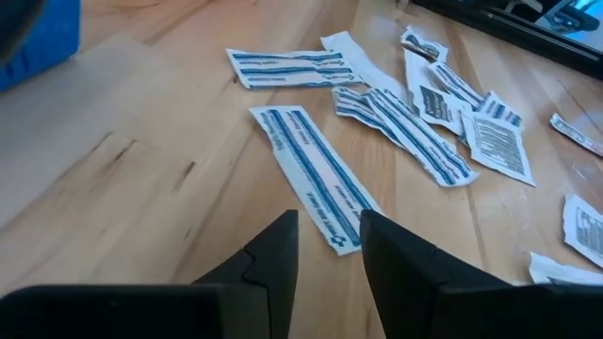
Is the spot at pixel x=552, y=137 more in the foreground than the long blue-striped packet at x=312, y=176? Reply YES or NO.
Answer:
NO
Along the viewing direction, how far away is the spot at pixel x=428, y=282 (centimetres)? A rough figure will do. Tell me briefly.
Answer:
Roughly 6 centimeters from the viewpoint.
What's the camera's distance to the spot at pixel x=326, y=194 (centimetres)? A rough figure will do. Tell me briefly.
Answer:
Around 14 centimeters.
What distance is the spot at pixel x=256, y=120 from the camera at (centimetres)? A rough figure will do. Answer in a sentence.
Answer:
Its depth is about 16 centimeters.
How far back from the lens is the spot at pixel x=64, y=153 (centimetres)? A rough figure will do. Answer in a sentence.
Answer:
Its depth is about 11 centimeters.
From the camera, how far is the spot at pixel x=561, y=213 (centimetres)? A rough figure will do. Tell me briefly.
Answer:
18 centimeters or so.
is the spot at pixel x=58, y=40 further away than 8.2 centimeters from cam
Reply YES or NO.
Answer:
YES
